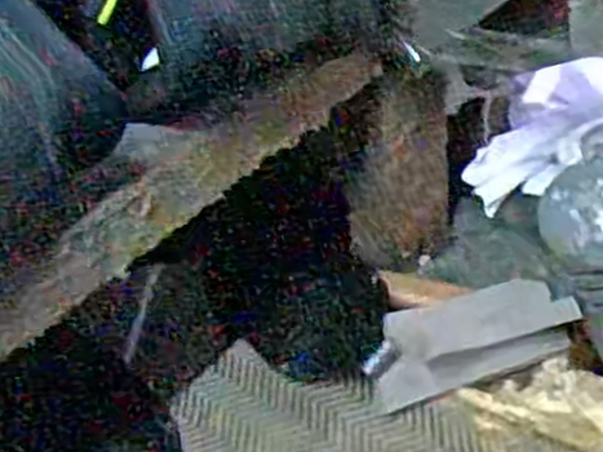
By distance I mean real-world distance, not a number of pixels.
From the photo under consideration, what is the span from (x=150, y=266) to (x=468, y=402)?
0.192 m

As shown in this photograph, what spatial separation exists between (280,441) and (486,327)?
132 mm

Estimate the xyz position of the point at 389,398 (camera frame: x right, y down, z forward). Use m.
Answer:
(0.048, 0.094, 0.516)

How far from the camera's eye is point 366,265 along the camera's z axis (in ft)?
1.902

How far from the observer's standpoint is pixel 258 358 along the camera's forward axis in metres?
0.556

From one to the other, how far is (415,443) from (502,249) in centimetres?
16.7

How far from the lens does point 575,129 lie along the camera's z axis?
0.596 meters

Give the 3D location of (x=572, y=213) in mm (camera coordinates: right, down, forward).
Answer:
(140, -7, 479)

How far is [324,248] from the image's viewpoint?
0.575 meters

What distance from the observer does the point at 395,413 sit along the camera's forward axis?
0.525 meters

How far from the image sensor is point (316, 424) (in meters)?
0.525

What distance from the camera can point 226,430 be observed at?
20.62 inches

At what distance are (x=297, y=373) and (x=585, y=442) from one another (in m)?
0.162

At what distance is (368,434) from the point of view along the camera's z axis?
20.43 inches

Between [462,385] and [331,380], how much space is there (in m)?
0.075

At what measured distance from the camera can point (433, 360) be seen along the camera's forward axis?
0.525 metres

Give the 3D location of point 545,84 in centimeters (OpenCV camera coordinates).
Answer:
(17.1, -9.9, 64.3)
